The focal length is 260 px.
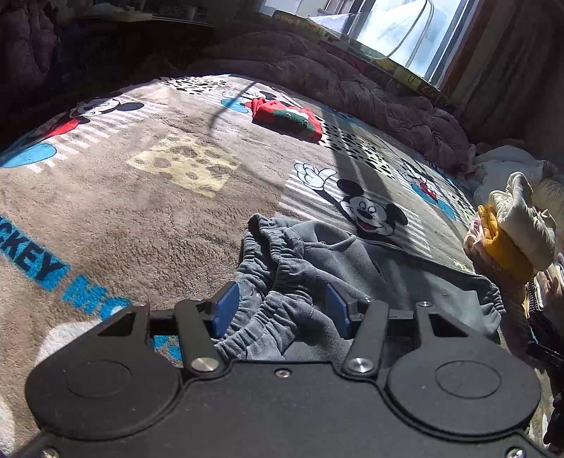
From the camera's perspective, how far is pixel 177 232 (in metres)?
0.26

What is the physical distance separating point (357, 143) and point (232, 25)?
1251 mm

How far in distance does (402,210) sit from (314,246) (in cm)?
33.9

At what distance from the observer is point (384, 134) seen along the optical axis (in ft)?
3.91

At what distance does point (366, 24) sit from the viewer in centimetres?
125.6

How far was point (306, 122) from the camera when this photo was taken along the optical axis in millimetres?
653

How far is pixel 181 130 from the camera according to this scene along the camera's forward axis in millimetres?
435

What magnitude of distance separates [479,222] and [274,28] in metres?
1.53

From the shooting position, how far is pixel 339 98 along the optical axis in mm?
1214

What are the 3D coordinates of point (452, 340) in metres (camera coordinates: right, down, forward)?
(0.051, 0.034, 0.062)

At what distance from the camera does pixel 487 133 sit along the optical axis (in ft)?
4.61

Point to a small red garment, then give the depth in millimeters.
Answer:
(287, 117), 640 millimeters

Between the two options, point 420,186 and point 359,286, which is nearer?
point 359,286

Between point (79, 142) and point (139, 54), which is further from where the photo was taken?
point (139, 54)

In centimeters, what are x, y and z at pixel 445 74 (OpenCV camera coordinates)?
(111.0, -104.3, 132.4)

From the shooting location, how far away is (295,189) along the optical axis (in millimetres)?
425

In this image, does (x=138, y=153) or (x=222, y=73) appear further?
(x=222, y=73)

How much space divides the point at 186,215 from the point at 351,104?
1.22m
